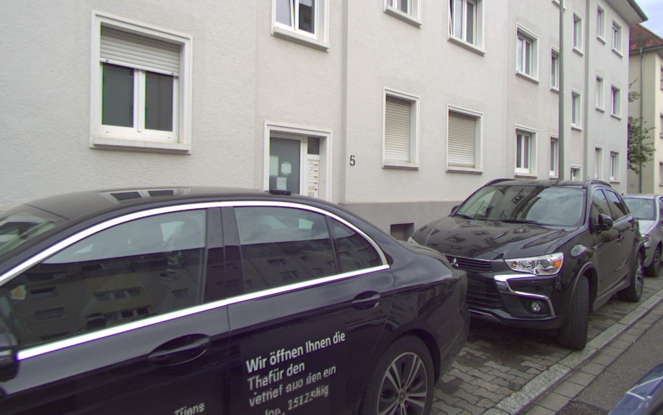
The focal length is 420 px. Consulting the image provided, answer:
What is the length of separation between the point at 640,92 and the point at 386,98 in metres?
22.9

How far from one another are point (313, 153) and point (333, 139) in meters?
0.49

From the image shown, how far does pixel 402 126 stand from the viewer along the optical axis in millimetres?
9370

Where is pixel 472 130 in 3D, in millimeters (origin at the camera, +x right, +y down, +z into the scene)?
(3804, -2024, 11554)

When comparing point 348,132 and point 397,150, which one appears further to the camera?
point 397,150

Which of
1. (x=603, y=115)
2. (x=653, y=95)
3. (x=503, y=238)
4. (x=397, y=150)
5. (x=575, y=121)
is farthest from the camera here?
(x=653, y=95)

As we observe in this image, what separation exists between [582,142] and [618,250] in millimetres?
15060

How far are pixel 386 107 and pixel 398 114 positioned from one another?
680 millimetres

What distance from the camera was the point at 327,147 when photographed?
775cm

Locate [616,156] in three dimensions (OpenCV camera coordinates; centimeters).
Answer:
(1437, -251, 2214)

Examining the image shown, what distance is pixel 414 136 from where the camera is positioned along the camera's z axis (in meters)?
9.54

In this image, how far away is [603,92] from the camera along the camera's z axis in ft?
65.5

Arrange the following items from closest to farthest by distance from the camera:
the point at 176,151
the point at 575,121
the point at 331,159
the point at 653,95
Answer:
the point at 176,151 < the point at 331,159 < the point at 575,121 < the point at 653,95

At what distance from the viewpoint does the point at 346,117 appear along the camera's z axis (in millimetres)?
7926

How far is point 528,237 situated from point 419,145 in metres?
5.66

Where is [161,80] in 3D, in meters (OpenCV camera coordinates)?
(-2.39, -1.70, 5.65)

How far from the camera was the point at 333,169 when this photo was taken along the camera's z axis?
7.85 metres

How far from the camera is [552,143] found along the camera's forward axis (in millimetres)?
16090

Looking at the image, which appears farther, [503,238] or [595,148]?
[595,148]

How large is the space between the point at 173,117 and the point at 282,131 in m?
2.03

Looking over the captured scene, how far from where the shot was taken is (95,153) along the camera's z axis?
16.1 feet

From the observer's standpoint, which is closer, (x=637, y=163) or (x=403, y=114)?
(x=403, y=114)

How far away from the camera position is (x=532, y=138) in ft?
48.5
